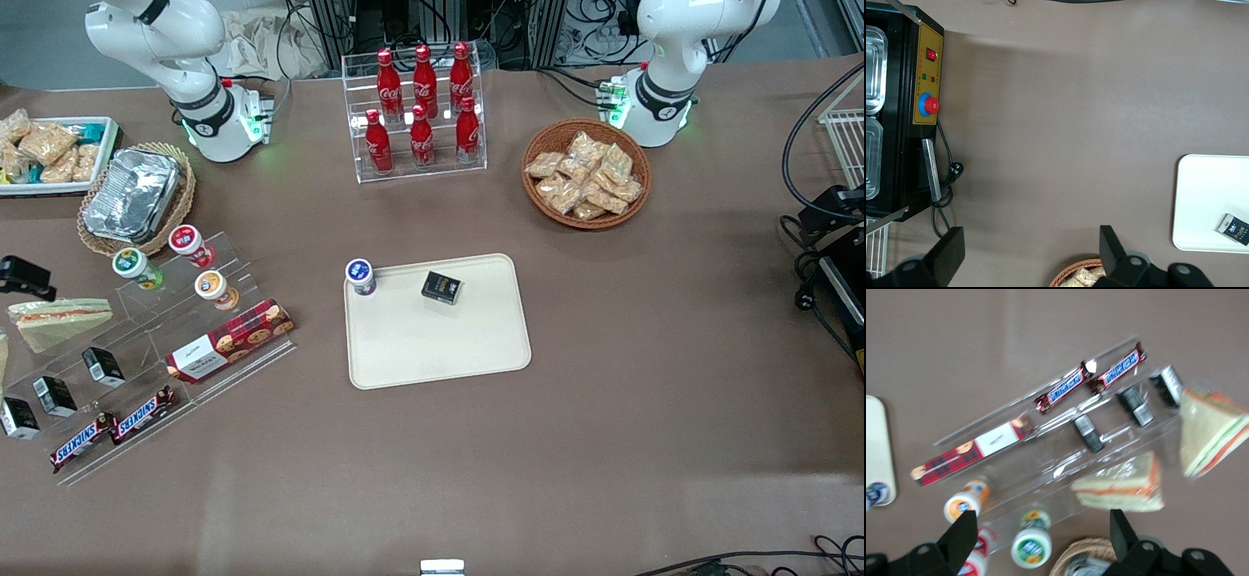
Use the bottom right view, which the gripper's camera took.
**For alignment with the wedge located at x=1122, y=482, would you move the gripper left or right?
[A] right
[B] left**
[A]

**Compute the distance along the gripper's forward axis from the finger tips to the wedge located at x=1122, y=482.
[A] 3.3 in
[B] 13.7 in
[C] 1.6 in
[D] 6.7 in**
[D]

